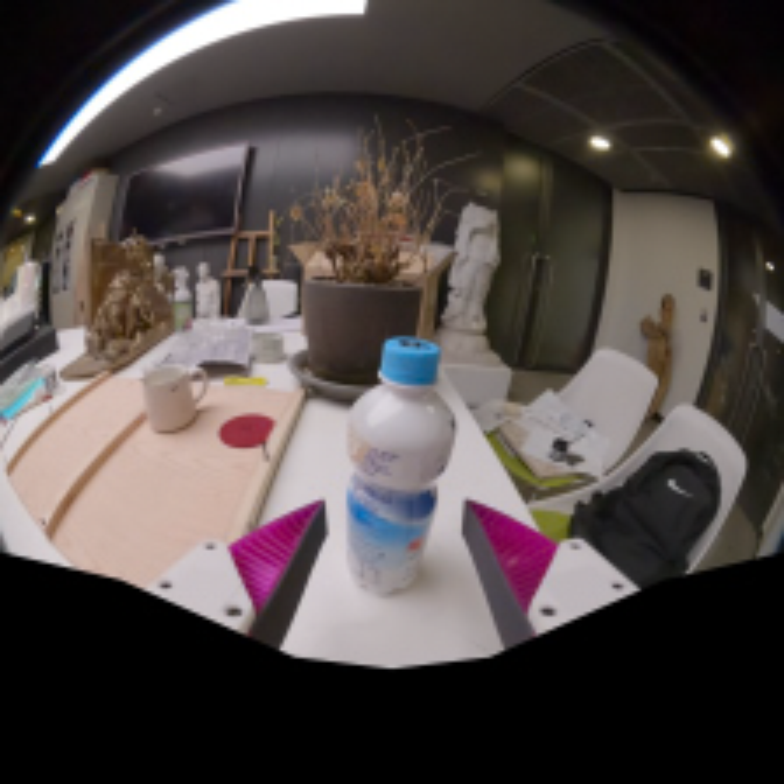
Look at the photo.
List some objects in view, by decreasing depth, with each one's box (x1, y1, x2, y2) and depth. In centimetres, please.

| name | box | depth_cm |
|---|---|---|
| white statue | [434, 203, 500, 364] | 229.7 |
| wooden easel | [220, 210, 280, 315] | 219.1 |
| white statue | [196, 262, 220, 318] | 202.5 |
| white chair | [262, 280, 298, 322] | 178.2 |
| white chair | [556, 346, 658, 466] | 95.4 |
| plastic bottle | [172, 266, 192, 332] | 79.6 |
| red round coaster | [220, 416, 273, 448] | 40.6 |
| white mug | [144, 364, 210, 434] | 35.9 |
| plastic bottle | [346, 336, 455, 595] | 15.7 |

